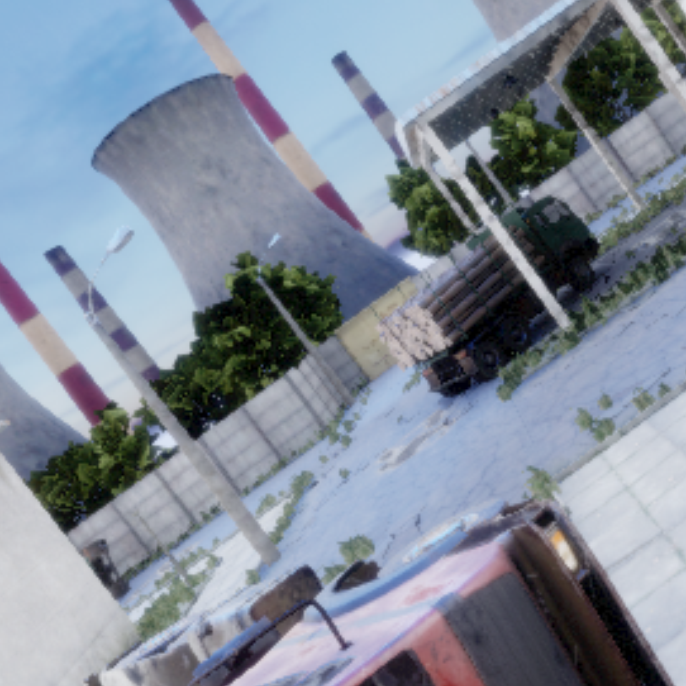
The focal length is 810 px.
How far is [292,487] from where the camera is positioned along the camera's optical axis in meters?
33.8

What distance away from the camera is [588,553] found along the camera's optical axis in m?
5.46

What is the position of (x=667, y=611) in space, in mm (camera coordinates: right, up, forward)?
(3600, -2939, 8769)

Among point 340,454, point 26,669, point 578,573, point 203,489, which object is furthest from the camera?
point 203,489

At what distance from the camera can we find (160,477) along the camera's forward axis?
4449 cm

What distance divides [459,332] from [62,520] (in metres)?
30.0

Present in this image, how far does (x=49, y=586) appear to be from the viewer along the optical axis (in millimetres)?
25441

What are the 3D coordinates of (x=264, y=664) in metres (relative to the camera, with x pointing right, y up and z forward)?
(-0.49, -2.20, 6.02)

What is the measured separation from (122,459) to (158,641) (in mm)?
35997

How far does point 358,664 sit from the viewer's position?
15.3ft

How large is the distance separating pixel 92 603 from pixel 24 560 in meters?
2.60

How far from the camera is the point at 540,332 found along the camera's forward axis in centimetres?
2779

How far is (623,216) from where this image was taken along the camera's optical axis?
39307mm

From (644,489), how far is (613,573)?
186 centimetres

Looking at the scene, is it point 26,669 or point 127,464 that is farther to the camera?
point 127,464

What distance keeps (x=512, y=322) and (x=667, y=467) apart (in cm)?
1533

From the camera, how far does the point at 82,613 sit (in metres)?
25.9

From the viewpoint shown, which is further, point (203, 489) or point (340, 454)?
point (203, 489)

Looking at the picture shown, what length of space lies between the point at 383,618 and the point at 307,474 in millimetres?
28352

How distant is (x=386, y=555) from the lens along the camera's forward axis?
17774 mm

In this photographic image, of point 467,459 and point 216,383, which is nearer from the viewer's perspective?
point 467,459

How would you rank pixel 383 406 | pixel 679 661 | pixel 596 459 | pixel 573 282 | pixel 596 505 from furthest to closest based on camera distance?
pixel 383 406 → pixel 573 282 → pixel 596 459 → pixel 596 505 → pixel 679 661

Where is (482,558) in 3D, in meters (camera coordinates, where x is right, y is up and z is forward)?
(0.92, -1.36, 5.24)
